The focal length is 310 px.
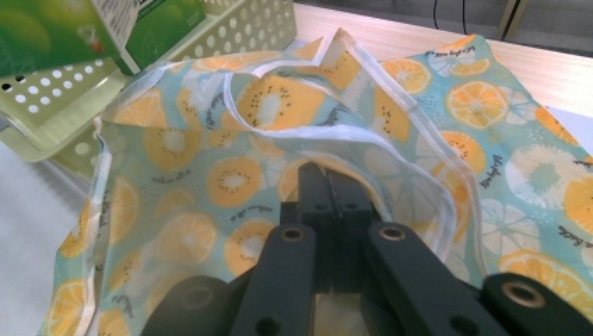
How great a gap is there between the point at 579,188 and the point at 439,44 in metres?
0.207

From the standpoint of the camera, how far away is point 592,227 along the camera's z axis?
188 millimetres

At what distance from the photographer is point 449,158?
5.62 inches

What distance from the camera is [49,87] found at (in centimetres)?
34.3

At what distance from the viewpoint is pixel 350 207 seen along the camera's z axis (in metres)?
0.083

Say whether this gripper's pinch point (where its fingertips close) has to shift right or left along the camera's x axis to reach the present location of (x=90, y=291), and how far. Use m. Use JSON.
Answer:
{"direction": "left", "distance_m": 0.143}

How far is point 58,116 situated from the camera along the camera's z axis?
35.5 centimetres

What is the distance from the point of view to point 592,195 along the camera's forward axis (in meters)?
0.199

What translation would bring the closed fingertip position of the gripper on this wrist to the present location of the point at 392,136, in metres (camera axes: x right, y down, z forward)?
(0.037, -0.021, 0.033)

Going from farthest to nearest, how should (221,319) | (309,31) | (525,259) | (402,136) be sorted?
(309,31) > (525,259) > (402,136) > (221,319)

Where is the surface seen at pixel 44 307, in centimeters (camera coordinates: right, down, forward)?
(-18.8, 10.4, 22.5)

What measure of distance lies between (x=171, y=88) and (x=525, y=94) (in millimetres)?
270

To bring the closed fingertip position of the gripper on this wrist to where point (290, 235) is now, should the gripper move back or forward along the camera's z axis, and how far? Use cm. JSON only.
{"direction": "back", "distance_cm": 4.0}

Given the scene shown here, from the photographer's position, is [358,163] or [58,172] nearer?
[358,163]

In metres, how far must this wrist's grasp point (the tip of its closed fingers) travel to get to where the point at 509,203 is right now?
0.166

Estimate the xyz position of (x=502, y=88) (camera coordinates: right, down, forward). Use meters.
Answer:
(0.174, -0.066, 0.254)

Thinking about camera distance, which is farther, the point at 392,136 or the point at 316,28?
the point at 316,28

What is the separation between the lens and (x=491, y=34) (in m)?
1.269

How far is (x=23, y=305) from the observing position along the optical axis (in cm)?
22.9

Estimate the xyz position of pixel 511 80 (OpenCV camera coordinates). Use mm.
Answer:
(183, -74, 256)

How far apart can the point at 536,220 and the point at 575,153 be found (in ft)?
0.218

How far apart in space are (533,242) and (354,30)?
0.300 metres

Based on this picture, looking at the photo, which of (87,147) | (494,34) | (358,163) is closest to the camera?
(358,163)

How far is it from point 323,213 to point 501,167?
0.661 ft

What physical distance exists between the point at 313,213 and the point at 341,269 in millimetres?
17

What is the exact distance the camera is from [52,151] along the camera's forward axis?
7.85 inches

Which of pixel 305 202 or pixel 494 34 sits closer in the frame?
pixel 305 202
